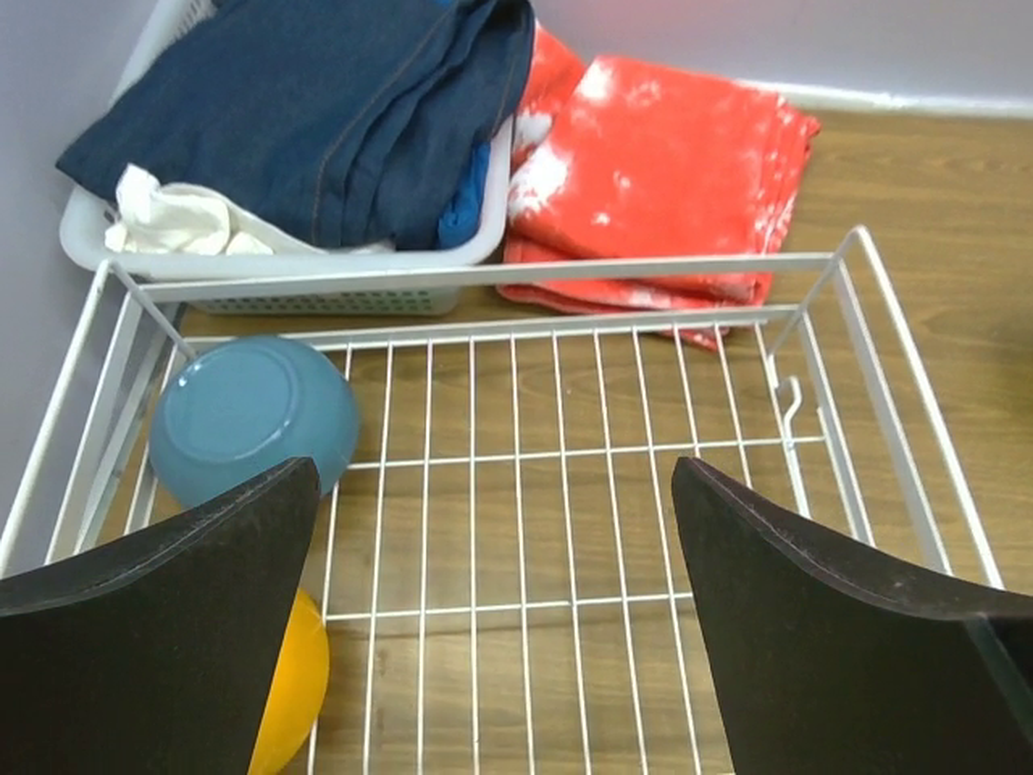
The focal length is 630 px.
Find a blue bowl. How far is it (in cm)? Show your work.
Location: (260, 402)
Endpoints: (150, 430), (357, 407)
Size in the image = √((357 - 150)² + (430 - 407)²) = 208 px
True size ≈ 10.8 cm
Distance from the camera = focal length × true size / size in the image = 630 × 10.8 / 208 = 32.7 cm
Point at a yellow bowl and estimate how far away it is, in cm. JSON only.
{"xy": [292, 706], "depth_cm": 28.3}
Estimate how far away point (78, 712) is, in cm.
7.1
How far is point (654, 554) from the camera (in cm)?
38.7
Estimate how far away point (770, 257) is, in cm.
35.5
